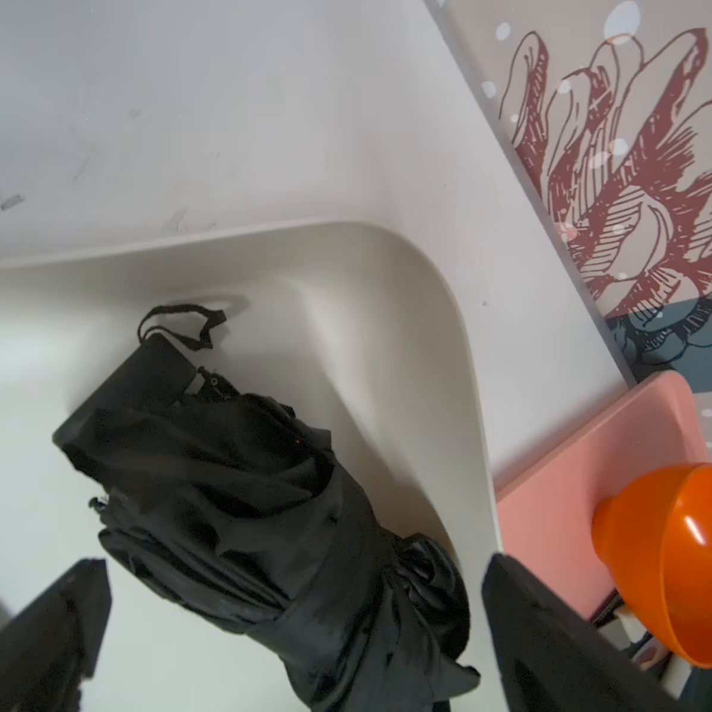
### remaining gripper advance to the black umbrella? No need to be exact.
30 mm.

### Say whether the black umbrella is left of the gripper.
Yes.

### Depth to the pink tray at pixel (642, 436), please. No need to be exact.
310 mm.

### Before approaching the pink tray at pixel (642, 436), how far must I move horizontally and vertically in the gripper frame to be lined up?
Right by 269 mm; down by 110 mm.

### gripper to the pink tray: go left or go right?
Right.

